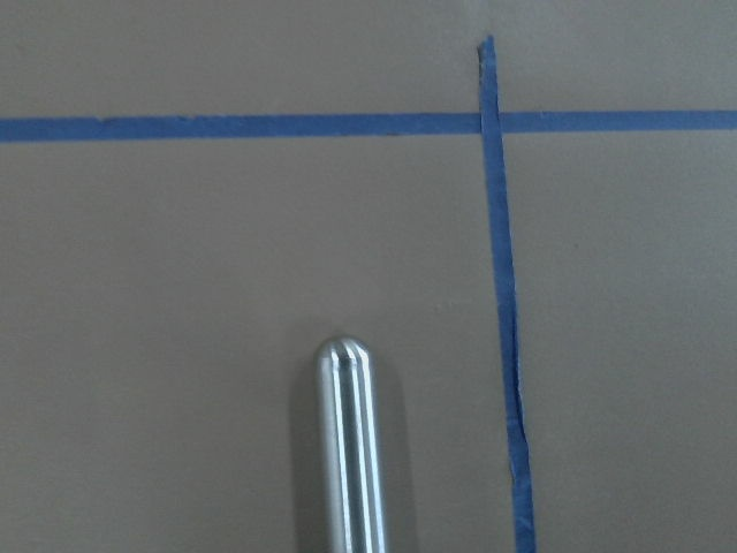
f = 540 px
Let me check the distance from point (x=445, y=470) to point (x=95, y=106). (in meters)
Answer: 0.211 m
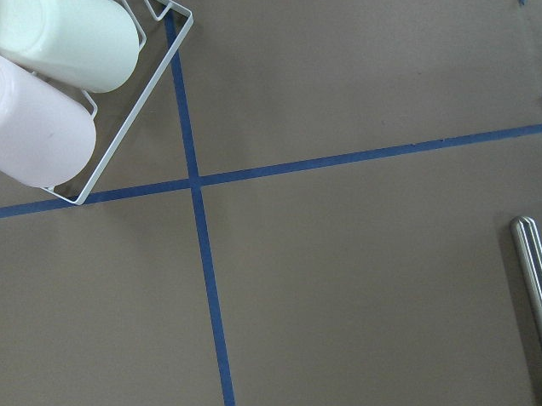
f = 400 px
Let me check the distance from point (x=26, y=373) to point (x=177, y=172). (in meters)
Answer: 0.231 m
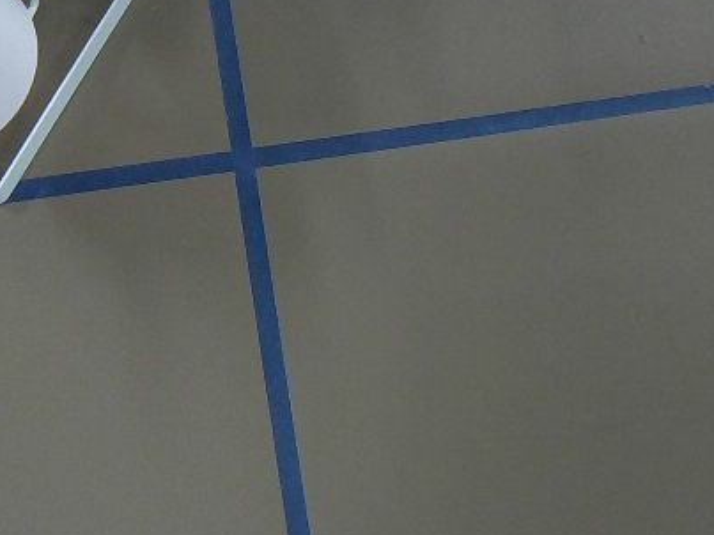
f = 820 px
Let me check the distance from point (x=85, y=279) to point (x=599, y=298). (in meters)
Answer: 0.242 m
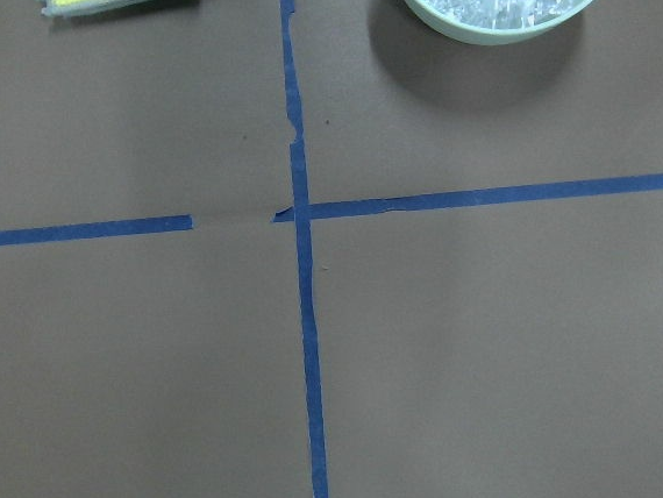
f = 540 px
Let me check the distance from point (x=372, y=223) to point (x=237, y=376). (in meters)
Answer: 0.131 m
